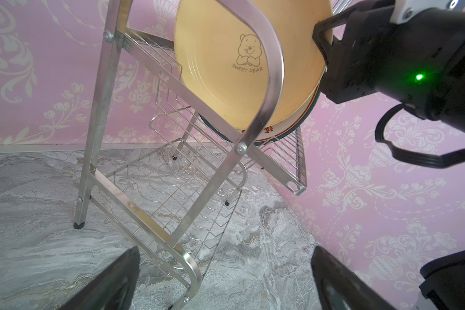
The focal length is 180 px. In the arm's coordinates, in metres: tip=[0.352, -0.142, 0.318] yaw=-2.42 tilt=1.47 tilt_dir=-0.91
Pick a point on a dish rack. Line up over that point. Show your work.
Dish rack: at (103, 109)
Where the gripper would land: below the picture
Offset right in the picture ≈ -0.133 m
Offset up in the picture ≈ 0.153 m
Picture right, in the arm's axes = (cos(yaw), sin(yaw)) = (cos(-2.42), sin(-2.42)) = (-0.751, -0.661)
Picture up, in the arm's axes = (-sin(yaw), cos(yaw)) = (0.661, -0.751)
Move = offset right × picture right + offset up × picture up = -0.133 × (-0.751, -0.661) + 0.153 × (0.661, -0.751) = (0.201, -0.027) m
Target = tip + move = (0.352, -0.142) + (0.201, -0.027) = (0.553, -0.169) m
Length of the move = √(0.201² + (-0.027)²) = 0.203 m
Lined up before moving (within 0.02 m)? 0.203 ≥ 0.02, so no
